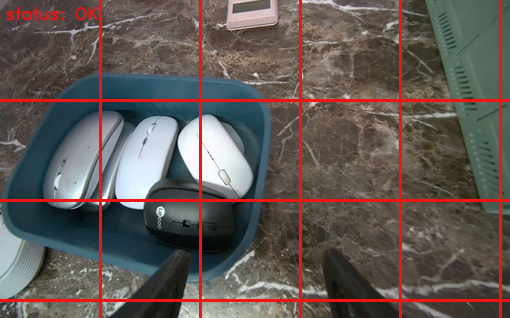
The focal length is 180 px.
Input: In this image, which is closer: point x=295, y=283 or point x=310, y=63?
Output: point x=295, y=283
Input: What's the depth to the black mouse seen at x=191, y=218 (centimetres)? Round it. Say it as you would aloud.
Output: sixteen centimetres
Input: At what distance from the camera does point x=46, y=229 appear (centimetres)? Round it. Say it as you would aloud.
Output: seventeen centimetres
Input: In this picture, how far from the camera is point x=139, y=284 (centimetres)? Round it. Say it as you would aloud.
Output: nineteen centimetres
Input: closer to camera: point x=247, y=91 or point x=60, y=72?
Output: point x=247, y=91
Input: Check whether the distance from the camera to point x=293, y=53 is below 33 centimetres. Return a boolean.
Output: true
